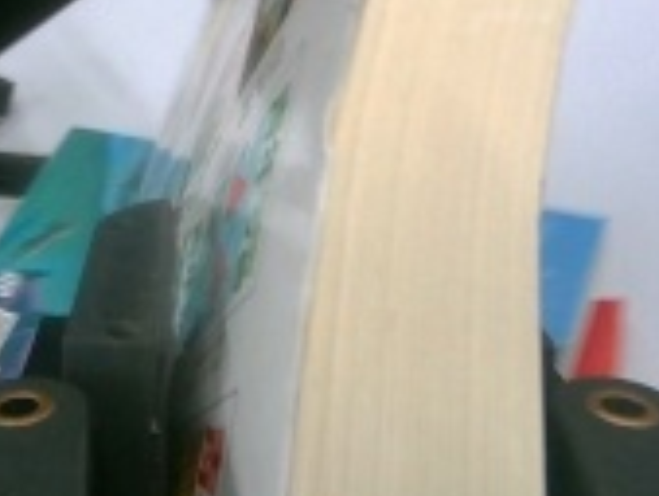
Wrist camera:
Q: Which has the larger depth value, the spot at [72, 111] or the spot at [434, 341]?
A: The spot at [72, 111].
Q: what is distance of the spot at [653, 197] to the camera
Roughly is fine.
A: About 352 mm.
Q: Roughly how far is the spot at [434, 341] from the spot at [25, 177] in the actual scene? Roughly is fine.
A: About 378 mm.
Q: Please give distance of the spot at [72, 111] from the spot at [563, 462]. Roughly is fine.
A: About 435 mm.
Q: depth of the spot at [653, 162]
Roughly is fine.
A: About 361 mm.
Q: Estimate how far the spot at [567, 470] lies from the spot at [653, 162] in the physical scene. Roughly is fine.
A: About 313 mm.
